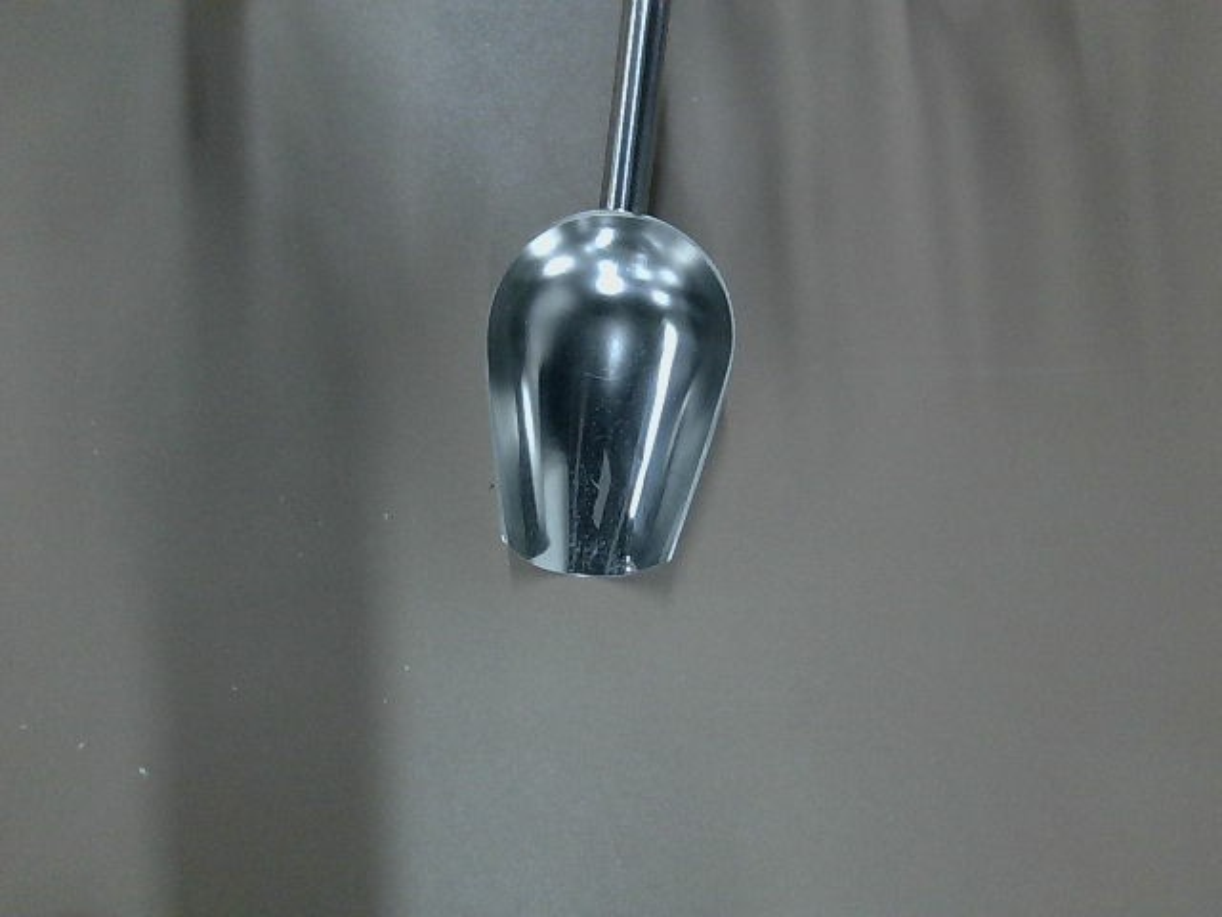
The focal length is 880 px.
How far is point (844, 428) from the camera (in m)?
0.39
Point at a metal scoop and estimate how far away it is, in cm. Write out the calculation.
Position in the image: (613, 323)
Endpoints: (499, 288), (724, 288)
Span in pixels = 724 - 499 = 225 px
Actual span ≈ 8.7 cm
Distance from the camera = focal length · actual span / span in pixels = 880 · 8.7 / 225 = 34.0 cm
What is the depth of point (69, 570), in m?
0.36
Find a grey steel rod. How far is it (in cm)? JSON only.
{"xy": [621, 180], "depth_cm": 33.9}
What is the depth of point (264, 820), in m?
0.36
